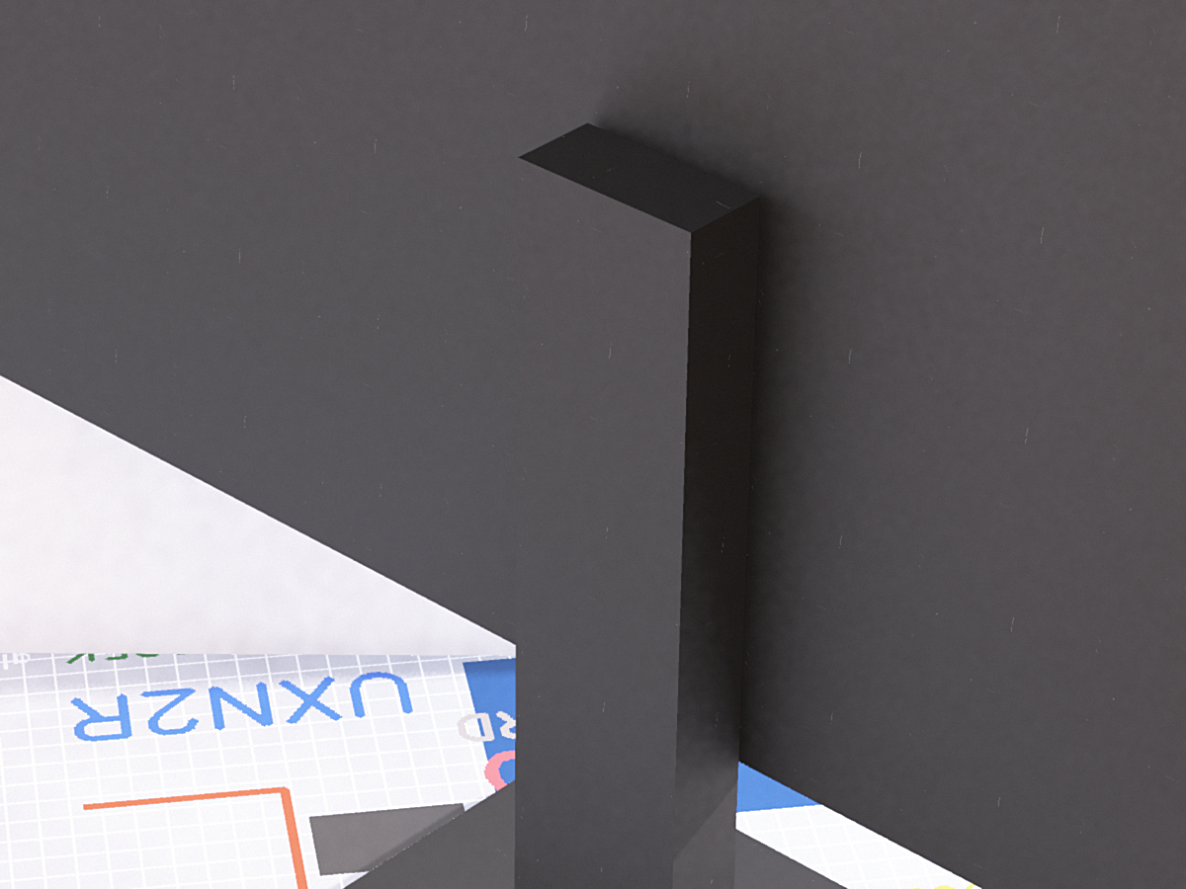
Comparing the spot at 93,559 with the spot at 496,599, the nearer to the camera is the spot at 496,599.
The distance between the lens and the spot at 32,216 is 1239 mm.
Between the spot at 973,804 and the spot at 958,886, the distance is 203 mm.
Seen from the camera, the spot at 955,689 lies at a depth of 1054 mm.
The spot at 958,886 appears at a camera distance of 1264 mm.
